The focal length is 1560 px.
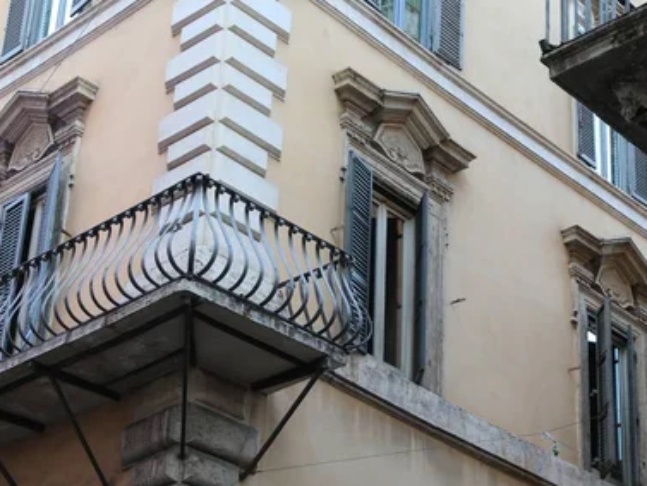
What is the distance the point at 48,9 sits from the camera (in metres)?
14.7

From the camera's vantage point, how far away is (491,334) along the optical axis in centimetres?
1355

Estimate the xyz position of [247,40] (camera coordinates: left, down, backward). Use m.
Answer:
(0.59, -1.59, -12.25)

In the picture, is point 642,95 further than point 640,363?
No

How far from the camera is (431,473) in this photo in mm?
12300

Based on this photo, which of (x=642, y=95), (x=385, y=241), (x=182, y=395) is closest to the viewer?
(x=642, y=95)

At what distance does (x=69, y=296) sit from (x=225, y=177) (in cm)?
146

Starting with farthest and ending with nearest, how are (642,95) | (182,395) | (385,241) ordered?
(385,241), (182,395), (642,95)

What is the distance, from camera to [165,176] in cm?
1169

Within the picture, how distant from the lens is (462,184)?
1391 cm

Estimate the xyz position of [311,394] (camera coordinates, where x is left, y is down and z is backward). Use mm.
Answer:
(88, 1115, -11522)

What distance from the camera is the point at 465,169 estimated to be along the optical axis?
14.0 m

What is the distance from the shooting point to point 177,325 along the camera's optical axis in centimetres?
1028

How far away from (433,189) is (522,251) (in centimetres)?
135

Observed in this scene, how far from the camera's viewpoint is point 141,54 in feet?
42.1

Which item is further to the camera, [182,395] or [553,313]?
[553,313]

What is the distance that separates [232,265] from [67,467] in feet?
6.44

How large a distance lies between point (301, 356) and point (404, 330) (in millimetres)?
2305

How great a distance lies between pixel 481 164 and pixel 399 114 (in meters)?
1.39

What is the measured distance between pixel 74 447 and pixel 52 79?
3.78 meters

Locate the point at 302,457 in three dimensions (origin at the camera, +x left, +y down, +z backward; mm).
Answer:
(149, 1551, -11290)

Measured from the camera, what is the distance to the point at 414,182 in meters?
13.3

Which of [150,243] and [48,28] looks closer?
[150,243]
